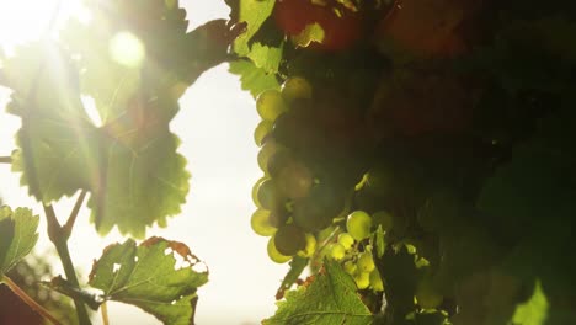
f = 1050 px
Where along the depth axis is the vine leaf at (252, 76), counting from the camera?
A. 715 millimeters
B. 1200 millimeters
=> A
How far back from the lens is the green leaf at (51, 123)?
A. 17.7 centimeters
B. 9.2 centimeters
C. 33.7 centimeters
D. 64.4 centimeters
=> D
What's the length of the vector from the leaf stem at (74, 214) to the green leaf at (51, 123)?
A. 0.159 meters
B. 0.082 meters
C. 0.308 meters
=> B
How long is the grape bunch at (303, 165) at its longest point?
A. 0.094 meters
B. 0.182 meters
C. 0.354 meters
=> A
